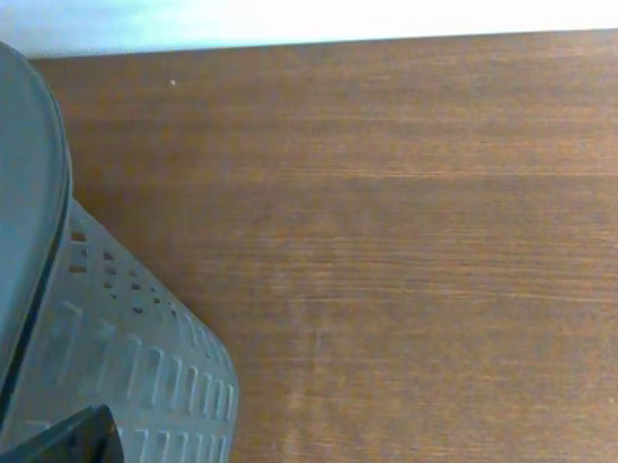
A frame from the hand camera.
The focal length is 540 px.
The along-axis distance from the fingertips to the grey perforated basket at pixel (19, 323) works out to 4 centimeters.
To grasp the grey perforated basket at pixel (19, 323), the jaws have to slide left.
